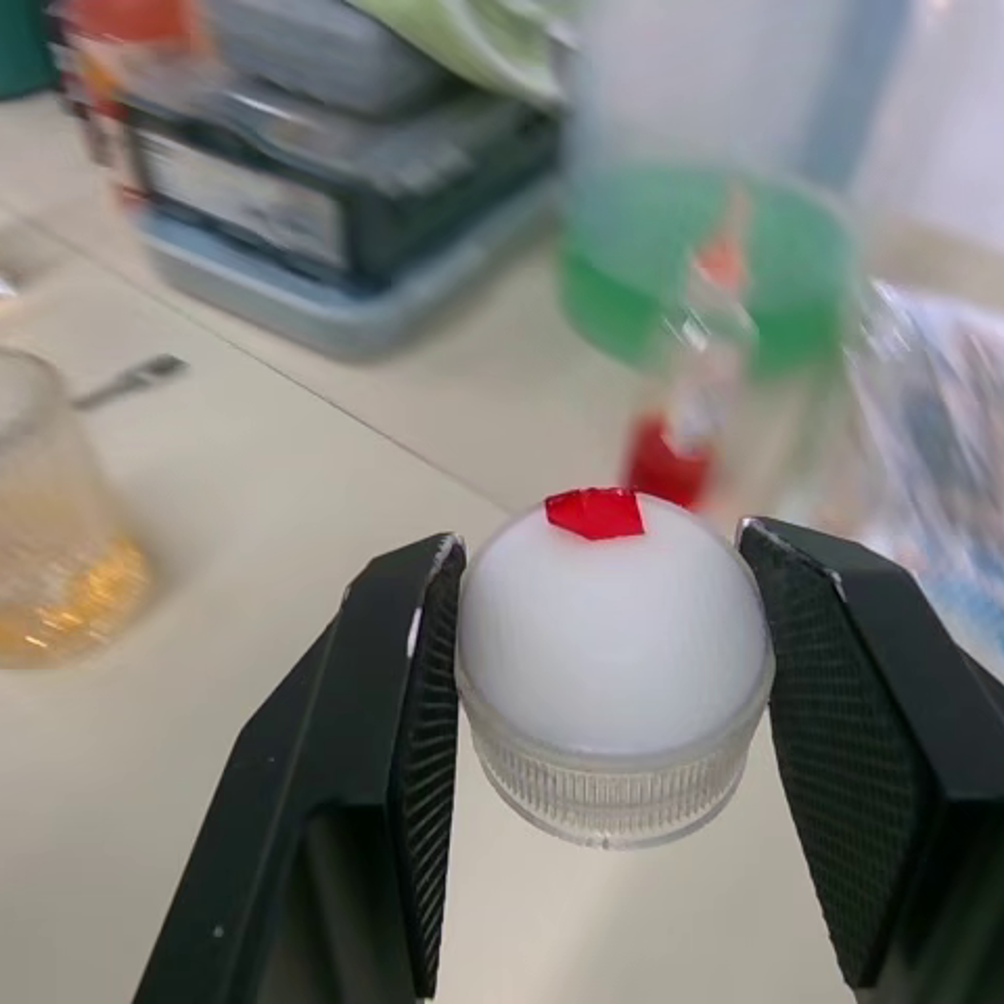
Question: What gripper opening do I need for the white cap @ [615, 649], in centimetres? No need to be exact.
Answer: approx. 3 centimetres

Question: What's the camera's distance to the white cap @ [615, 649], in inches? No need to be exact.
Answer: approx. 3 inches

